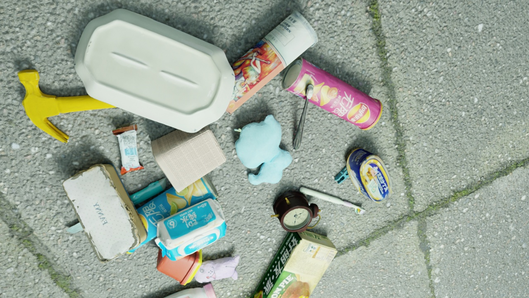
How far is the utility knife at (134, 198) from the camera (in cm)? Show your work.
Edges: (67, 232), (166, 182)
Physical span across the line of sight ≈ 22.2 cm
Apparent span = √((166 - 67)² + (232 - 182)²) = 111 px
Focal length ≈ 380 px
Distance = focal length × physical span / apparent span = 380 × 22.2 / 111 = 76.0 cm
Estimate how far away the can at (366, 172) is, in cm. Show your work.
Edges: (353, 149), (382, 202)
Physical span across the line of sight ≈ 14.0 cm
Apparent span = √((382 - 353)² + (202 - 149)²) = 60 px
Distance = focal length × physical span / apparent span = 380 × 14.0 / 60 = 88.7 cm
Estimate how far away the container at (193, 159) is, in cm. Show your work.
Edges: (160, 168), (213, 134)
Physical span across the line of sight ≈ 12.1 cm
Apparent span = √((213 - 160)² + (168 - 134)²) = 63 px
Distance = focal length × physical span / apparent span = 380 × 12.1 / 63 = 73.0 cm
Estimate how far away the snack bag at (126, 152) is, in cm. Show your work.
Edges: (124, 126), (133, 170)
Physical span across the line of sight ≈ 8.5 cm
Apparent span = √((133 - 124)² + (170 - 126)²) = 45 px
Distance = focal length × physical span / apparent span = 380 × 8.5 / 45 = 71.8 cm
